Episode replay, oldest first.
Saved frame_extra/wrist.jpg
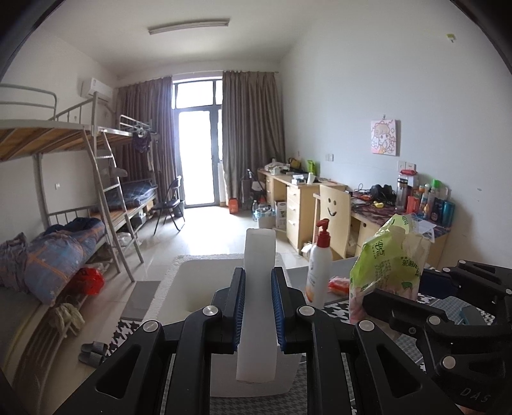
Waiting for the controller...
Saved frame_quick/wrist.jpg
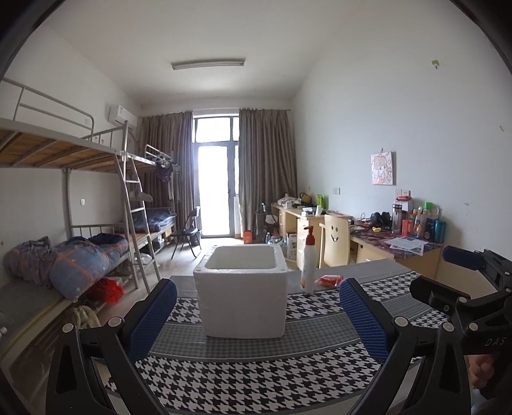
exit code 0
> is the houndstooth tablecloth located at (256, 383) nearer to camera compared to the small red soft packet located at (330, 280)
Yes.
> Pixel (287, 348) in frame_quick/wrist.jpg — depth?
~0.33 m.
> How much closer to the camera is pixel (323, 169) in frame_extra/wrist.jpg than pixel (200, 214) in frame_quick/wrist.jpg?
1.60 m.
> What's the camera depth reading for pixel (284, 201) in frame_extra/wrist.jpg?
~2.66 m.
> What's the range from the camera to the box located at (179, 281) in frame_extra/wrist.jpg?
~0.26 m.
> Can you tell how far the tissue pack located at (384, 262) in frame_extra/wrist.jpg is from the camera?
~0.10 m.
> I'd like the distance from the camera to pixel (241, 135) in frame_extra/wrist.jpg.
~3.39 m.
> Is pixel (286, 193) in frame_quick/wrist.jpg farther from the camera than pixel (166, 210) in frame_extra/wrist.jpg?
Yes.
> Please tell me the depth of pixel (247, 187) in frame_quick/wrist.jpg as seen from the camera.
~3.84 m.
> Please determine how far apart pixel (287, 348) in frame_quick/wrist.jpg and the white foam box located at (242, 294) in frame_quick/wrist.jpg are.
~0.15 m.
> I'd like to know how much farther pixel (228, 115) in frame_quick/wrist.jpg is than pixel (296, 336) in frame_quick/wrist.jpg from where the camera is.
~3.32 m.
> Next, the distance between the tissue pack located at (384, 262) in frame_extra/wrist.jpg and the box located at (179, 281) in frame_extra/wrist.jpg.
~0.26 m.
